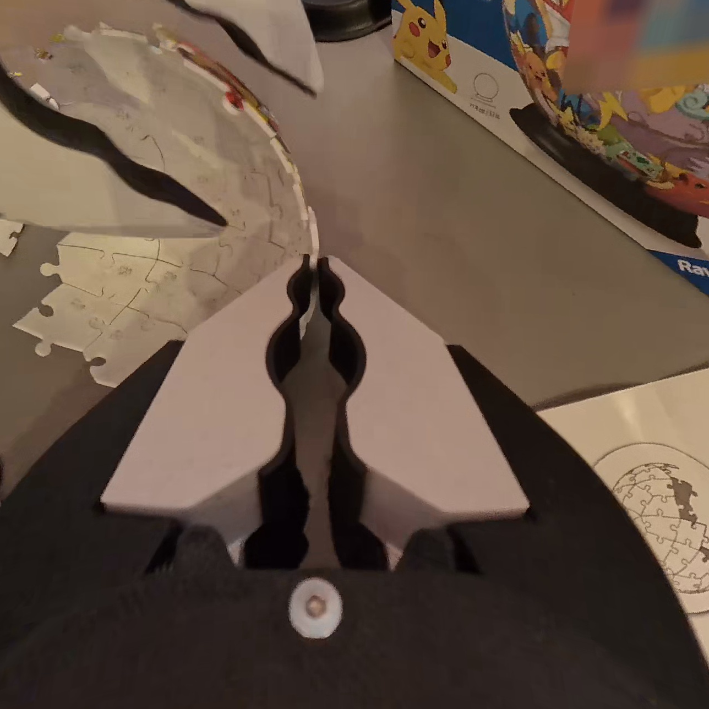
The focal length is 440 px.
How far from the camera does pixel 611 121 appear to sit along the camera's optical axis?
0.476ft

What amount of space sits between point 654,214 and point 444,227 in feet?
0.24

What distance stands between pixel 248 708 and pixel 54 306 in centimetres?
19.0

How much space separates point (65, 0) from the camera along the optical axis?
240mm

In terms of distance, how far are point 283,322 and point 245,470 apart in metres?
0.04

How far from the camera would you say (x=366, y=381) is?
87 millimetres

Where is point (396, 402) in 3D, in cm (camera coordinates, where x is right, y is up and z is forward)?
(0.7, -0.8, 8.4)

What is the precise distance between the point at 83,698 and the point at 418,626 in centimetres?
3.4

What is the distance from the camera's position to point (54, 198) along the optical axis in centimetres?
9.1

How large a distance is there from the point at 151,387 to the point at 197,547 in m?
0.03

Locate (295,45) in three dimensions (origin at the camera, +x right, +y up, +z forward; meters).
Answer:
(-0.014, 0.074, 0.097)

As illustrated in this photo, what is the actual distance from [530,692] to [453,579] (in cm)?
1.1

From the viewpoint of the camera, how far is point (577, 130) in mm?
158

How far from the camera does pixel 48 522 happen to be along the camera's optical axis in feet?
0.20

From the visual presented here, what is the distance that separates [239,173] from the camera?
154mm

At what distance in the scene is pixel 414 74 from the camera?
0.20 metres

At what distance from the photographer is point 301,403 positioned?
0.615ft

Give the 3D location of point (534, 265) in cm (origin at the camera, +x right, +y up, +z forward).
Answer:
(7.2, 3.8, 18.6)
